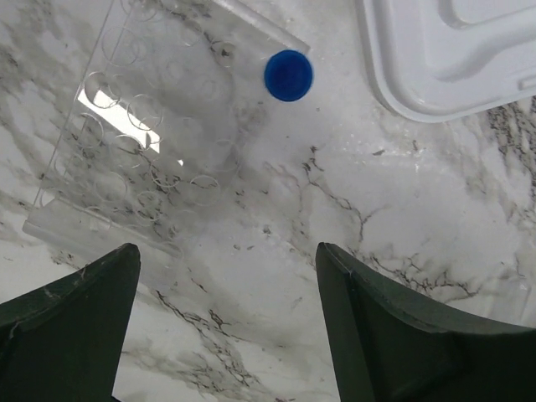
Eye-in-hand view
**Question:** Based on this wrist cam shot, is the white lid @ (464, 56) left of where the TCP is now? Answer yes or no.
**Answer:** No

